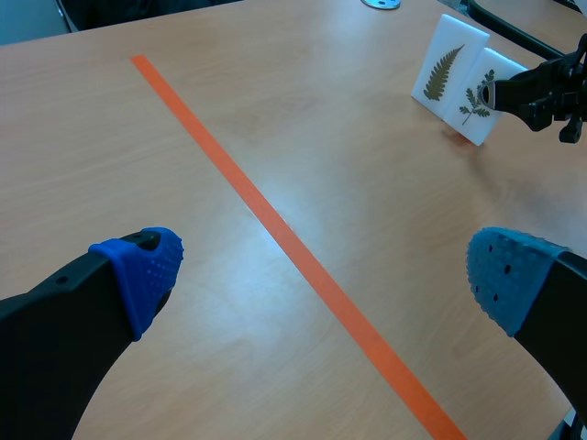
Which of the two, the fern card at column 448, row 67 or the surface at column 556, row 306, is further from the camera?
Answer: the fern card at column 448, row 67
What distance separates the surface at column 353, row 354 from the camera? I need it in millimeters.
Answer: 276 millimeters
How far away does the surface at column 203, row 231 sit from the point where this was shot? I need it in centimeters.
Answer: 32.4 centimeters
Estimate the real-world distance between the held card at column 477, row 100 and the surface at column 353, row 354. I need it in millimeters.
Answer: 318 millimeters
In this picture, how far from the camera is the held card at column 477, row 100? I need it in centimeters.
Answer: 40.5 centimeters
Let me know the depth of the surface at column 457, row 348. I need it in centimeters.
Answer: 28.7 centimeters
